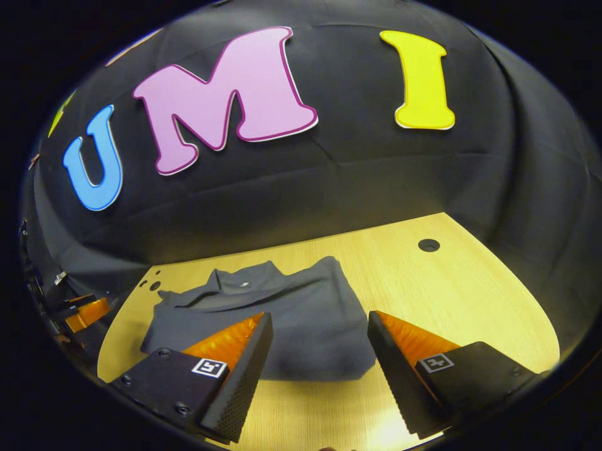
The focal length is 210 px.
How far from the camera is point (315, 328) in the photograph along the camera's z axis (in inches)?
11.23

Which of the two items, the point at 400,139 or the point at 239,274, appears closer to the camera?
the point at 400,139

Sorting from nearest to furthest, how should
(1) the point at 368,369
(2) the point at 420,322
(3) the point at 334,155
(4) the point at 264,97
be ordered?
1. (1) the point at 368,369
2. (2) the point at 420,322
3. (4) the point at 264,97
4. (3) the point at 334,155

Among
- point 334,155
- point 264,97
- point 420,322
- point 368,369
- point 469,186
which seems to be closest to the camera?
point 368,369

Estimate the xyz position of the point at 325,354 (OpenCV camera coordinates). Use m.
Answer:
(0.033, 0.217, 0.238)

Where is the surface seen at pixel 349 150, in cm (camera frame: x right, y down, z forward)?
(9.6, -17.2, 37.1)

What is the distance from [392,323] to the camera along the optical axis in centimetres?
11.3

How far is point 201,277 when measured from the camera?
0.516 metres

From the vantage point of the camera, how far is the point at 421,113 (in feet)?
0.990

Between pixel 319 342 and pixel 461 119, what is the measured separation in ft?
2.003

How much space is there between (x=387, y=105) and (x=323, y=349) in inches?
19.70

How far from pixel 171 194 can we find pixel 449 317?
2.080ft

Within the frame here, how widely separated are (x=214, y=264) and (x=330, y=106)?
560mm

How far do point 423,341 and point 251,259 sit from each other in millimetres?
505

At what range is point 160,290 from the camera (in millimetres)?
461

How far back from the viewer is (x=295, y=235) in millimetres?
533

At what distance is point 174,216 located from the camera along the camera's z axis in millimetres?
453

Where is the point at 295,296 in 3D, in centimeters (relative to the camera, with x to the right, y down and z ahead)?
(-1.3, 15.5, 36.4)

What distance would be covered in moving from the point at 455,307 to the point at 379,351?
0.855ft

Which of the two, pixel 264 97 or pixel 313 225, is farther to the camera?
pixel 313 225

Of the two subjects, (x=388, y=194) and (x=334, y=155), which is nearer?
(x=334, y=155)

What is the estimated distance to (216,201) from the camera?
43.2cm

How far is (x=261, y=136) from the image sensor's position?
1.098 feet
